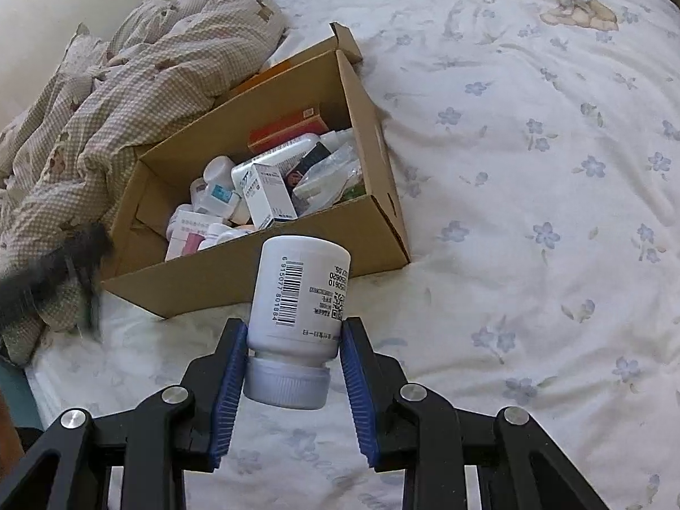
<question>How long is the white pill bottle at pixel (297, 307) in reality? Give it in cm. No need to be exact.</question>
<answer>6 centimetres</answer>
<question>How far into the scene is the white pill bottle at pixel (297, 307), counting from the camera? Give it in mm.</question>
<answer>106 millimetres</answer>
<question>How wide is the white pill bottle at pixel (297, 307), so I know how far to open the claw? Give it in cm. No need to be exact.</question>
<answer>3 centimetres</answer>
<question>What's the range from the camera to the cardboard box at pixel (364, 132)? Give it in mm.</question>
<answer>238 millimetres</answer>
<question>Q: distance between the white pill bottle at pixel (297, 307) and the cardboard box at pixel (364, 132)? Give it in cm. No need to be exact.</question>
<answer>17 centimetres</answer>
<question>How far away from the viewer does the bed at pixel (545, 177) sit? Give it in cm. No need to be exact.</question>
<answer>22 centimetres</answer>
